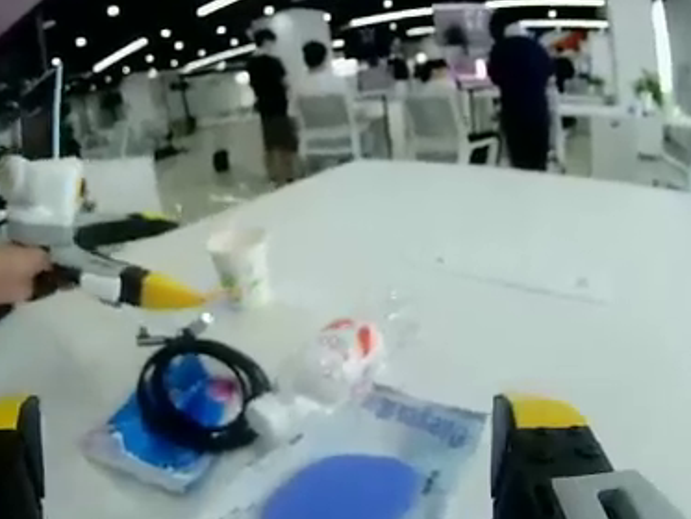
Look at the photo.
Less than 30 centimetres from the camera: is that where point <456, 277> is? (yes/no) no
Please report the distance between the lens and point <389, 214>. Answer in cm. 72.9
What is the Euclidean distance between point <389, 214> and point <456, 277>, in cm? 27.1
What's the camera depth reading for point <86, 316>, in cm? 44.0
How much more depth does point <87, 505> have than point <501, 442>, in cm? 10.4
